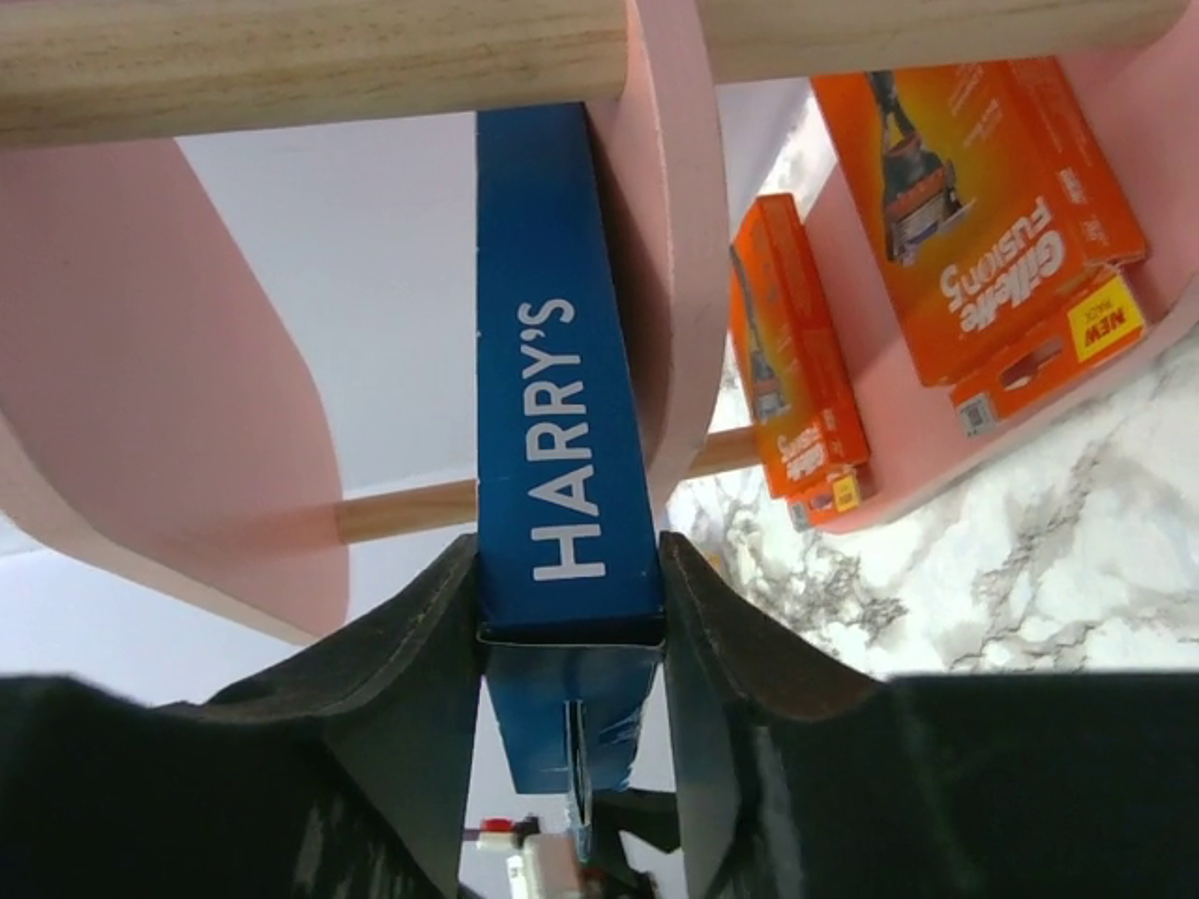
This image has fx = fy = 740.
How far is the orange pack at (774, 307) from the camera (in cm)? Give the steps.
Physical size ≈ 17.9 cm
Edges: (748, 212), (822, 481)
Size in pixels = sqrt((822 - 748)^2 + (481 - 212)^2) = 279 px
Distance = focal length * physical size / size in pixels = 740 * 17.9 / 279 = 47.5 cm
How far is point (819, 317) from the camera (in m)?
0.434
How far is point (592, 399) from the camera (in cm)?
15.4
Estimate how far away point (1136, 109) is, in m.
0.224
